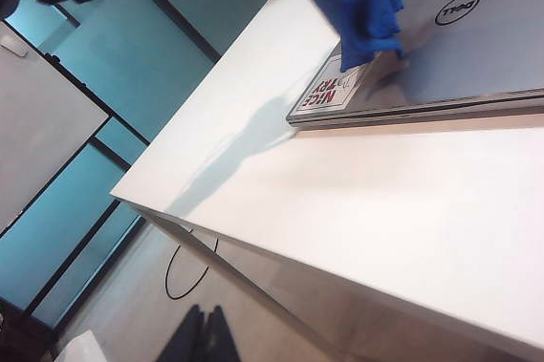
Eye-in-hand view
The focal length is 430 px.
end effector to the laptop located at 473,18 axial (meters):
0.295
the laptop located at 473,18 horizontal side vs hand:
right
